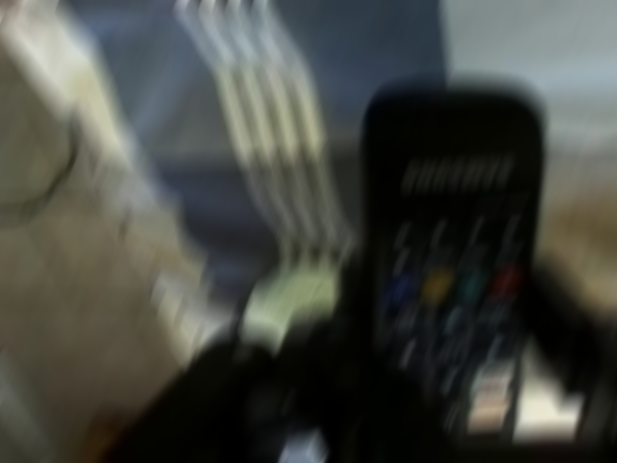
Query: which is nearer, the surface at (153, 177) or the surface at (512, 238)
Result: Should be the surface at (512, 238).
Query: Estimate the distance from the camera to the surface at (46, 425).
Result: Roughly 201.9 cm.
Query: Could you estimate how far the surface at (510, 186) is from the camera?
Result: Roughly 13.7 cm.
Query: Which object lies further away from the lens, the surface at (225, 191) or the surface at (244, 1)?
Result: Probably the surface at (225, 191).
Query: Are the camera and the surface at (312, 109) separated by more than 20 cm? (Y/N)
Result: Y
